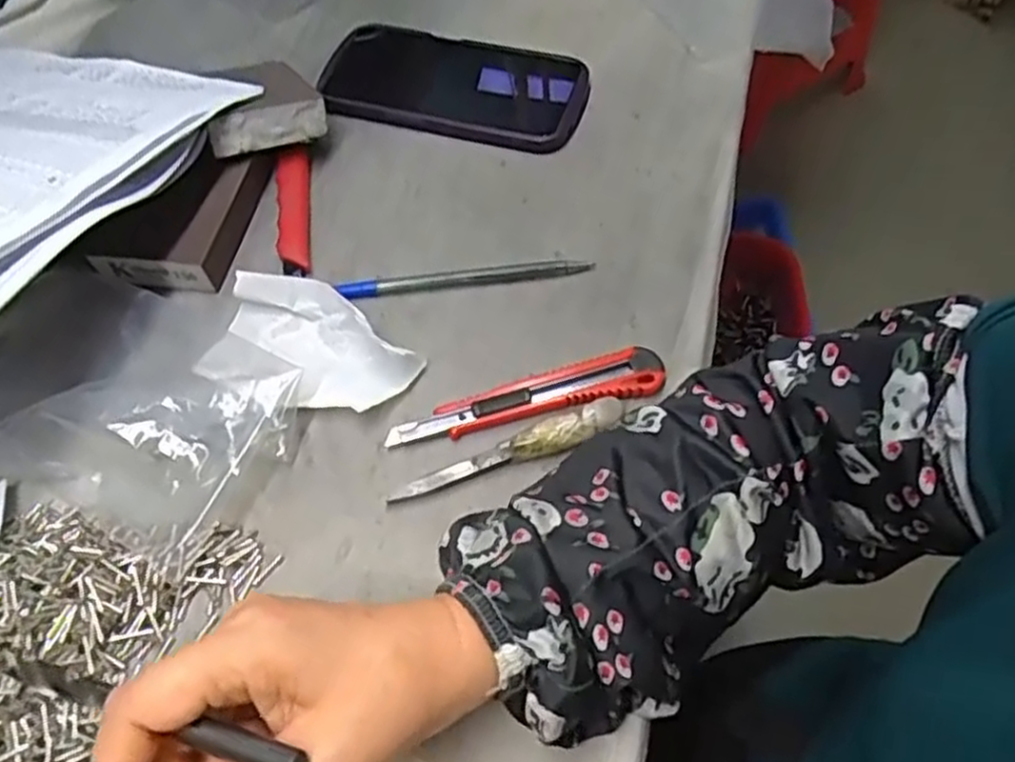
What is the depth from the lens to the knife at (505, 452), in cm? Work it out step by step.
Edges: (386, 501), (625, 406)
Physical size parallel to the image plane ≈ 12.1 cm
Size in the image = √((625 - 386)² + (501 - 406)²) = 257 px
Focal length ≈ 760 px
Distance from the camera = focal length × physical size / size in the image = 760 × 12.1 / 257 = 35.8 cm
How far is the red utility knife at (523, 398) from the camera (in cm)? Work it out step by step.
Edges: (391, 428), (665, 368)
Physical size parallel to the image plane ≈ 13.8 cm
Size in the image = √((665 - 391)² + (428 - 368)²) = 280 px
Distance from the camera = focal length × physical size / size in the image = 760 × 13.8 / 280 = 37.5 cm
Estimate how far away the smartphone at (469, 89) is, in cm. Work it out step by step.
Edges: (328, 61), (582, 111)
Physical size parallel to the image plane ≈ 16.9 cm
Size in the image = √((582 - 328)² + (111 - 61)²) = 259 px
Distance from the camera = focal length × physical size / size in the image = 760 × 16.9 / 259 = 49.6 cm
